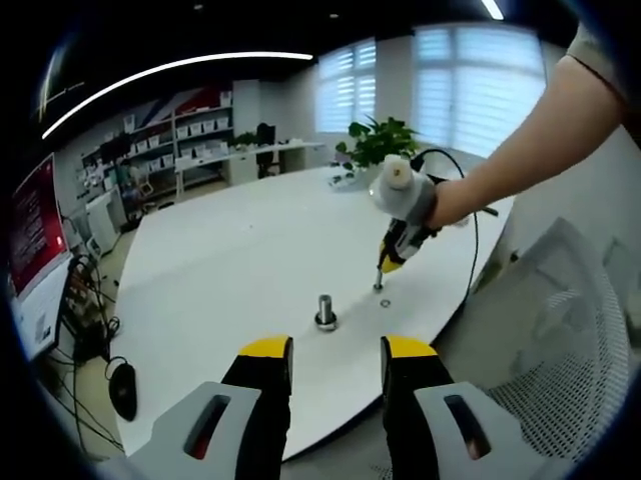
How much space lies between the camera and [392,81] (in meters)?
2.30

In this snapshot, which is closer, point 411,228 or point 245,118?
point 411,228

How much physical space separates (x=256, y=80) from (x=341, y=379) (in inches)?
236.27

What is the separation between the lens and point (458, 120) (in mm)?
1865

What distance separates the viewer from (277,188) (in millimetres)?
1013

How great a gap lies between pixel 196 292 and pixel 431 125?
9.299ft

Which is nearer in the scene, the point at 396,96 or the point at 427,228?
the point at 427,228

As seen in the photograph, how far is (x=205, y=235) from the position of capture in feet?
1.99

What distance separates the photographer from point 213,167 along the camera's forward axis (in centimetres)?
419.0

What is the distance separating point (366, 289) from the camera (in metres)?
0.42

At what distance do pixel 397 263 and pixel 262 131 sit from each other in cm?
388.4

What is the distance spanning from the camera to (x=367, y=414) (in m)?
0.22

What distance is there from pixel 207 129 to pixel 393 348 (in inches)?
219.25

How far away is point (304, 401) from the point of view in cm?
22.5

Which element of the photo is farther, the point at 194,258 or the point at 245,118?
the point at 245,118

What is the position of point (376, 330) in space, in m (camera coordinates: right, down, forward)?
(0.071, 0.145, 0.332)

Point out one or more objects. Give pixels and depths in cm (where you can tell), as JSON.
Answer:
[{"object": "grey mesh chair", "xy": [560, 360]}, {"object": "monitor", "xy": [34, 249]}, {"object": "short metal threaded stud", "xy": [327, 308], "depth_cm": 31.2}, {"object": "potted plant", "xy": [379, 141], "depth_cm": 88.6}, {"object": "white table", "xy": [230, 270], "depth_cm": 46.1}]

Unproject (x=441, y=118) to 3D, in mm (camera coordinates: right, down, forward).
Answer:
(1308, -1537, 2021)
